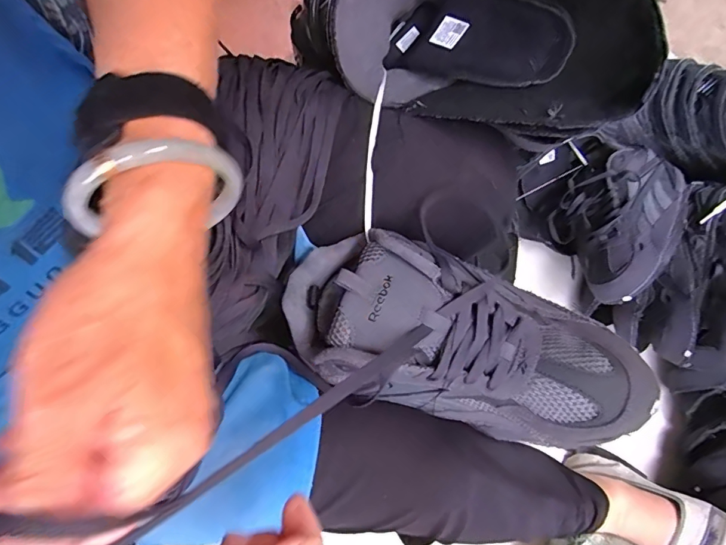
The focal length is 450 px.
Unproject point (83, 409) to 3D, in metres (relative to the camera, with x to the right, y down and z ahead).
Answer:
(-0.083, 0.041, 0.134)

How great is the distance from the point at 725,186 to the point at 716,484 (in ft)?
1.236

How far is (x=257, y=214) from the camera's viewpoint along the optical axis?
337mm

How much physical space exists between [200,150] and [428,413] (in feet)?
0.816

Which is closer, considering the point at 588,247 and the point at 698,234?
the point at 698,234

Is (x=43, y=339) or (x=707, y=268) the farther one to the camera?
(x=707, y=268)

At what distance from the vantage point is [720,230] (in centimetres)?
53.6

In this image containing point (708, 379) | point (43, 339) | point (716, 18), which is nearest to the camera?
point (43, 339)

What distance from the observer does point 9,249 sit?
0.719 ft

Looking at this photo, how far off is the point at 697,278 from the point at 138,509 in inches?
23.82

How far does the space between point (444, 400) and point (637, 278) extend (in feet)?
1.271

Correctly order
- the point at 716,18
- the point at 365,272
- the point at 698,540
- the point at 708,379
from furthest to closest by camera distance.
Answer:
the point at 716,18, the point at 708,379, the point at 698,540, the point at 365,272

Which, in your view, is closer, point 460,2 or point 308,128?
point 308,128

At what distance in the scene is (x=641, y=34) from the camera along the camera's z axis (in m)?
0.279

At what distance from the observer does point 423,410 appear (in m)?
0.333

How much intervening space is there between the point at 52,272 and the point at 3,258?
0.027 metres

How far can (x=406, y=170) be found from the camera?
33.1 cm

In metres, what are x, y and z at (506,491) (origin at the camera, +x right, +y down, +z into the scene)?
(0.120, 0.183, 0.374)

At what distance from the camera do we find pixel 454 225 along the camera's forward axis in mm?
326

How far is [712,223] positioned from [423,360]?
478 mm

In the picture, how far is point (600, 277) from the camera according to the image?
60.3cm

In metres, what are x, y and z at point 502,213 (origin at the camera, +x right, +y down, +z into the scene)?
(0.100, -0.042, 0.322)

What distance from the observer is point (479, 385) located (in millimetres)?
289
